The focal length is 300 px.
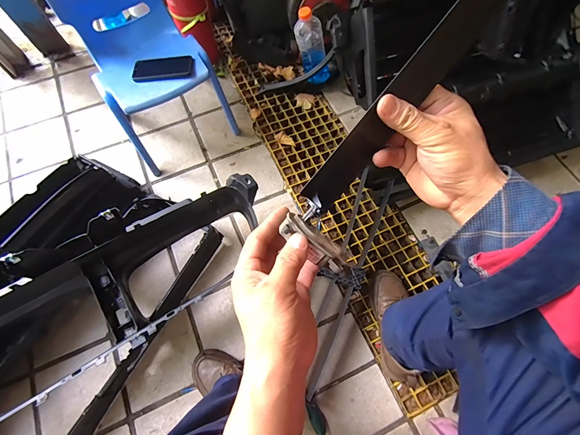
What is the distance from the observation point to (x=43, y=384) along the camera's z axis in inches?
31.46

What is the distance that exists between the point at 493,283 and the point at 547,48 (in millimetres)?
1169

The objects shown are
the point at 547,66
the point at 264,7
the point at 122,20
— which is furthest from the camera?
the point at 122,20

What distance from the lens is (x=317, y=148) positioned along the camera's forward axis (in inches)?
42.57

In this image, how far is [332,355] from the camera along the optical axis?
0.816m

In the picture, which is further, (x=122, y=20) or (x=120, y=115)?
(x=122, y=20)

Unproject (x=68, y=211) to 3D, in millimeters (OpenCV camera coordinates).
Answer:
(-576, -14, 774)

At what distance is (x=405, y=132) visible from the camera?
0.911ft

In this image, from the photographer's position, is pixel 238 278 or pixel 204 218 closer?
pixel 238 278

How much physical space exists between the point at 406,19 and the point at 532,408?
89.3cm

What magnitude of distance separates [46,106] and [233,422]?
141.6 cm

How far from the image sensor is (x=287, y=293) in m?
0.252

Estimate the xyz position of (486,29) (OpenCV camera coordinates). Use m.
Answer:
(0.228, -0.219, 0.347)

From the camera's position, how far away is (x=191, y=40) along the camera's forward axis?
0.881 m

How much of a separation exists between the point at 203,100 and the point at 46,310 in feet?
2.822

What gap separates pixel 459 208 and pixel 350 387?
0.676 meters

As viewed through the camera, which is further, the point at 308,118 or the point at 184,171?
the point at 308,118

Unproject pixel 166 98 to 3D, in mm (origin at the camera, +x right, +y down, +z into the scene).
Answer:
(-340, -326, 816)

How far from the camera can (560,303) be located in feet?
0.877

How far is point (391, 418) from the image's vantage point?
0.766m

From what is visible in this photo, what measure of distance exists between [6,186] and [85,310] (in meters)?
0.558

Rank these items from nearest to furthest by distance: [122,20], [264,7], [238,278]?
[238,278] → [264,7] → [122,20]

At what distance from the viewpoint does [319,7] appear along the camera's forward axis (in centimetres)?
103.4
